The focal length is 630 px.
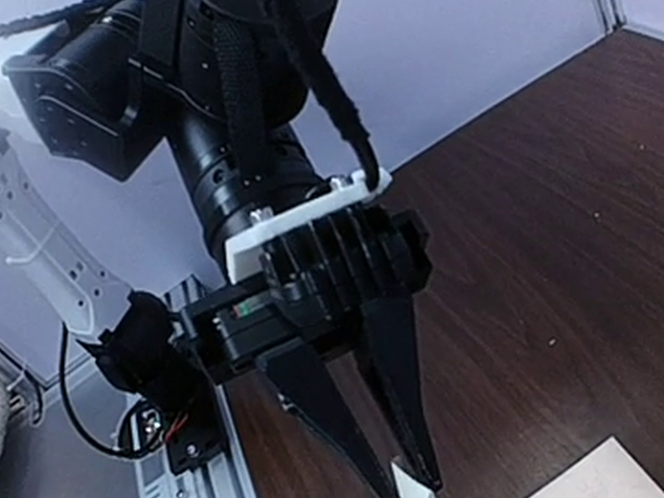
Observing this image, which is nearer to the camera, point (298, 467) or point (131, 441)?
point (298, 467)

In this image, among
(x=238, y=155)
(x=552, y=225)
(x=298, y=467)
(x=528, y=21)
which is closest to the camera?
(x=238, y=155)

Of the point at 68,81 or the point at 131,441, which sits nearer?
the point at 68,81

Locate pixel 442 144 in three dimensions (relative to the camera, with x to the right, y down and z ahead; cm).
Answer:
(13.9, -13.4, 78.1)

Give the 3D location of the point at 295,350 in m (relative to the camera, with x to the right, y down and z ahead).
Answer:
(-0.013, 0.035, 0.217)

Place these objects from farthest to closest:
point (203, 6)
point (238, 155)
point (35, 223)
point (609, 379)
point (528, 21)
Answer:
point (528, 21)
point (35, 223)
point (609, 379)
point (238, 155)
point (203, 6)

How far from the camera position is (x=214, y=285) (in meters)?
0.834

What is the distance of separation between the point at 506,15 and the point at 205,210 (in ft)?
2.248

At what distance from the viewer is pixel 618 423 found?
40.8cm

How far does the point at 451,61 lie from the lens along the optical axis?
80.6 cm

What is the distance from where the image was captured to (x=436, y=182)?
72.6 centimetres

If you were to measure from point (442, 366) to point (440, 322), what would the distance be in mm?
50

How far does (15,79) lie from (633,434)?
0.445 m

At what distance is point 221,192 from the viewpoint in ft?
0.834

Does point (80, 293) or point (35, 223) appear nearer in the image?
point (35, 223)

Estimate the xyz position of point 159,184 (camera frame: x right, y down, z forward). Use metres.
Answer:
(-0.220, -0.081, 0.771)

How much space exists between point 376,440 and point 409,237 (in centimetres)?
31.1

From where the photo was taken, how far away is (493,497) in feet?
1.373

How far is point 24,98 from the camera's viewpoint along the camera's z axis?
10.93 inches

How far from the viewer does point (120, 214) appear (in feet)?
2.522

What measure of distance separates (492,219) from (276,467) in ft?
1.080

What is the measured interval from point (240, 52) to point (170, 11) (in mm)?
38

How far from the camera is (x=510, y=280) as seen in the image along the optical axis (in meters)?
0.562
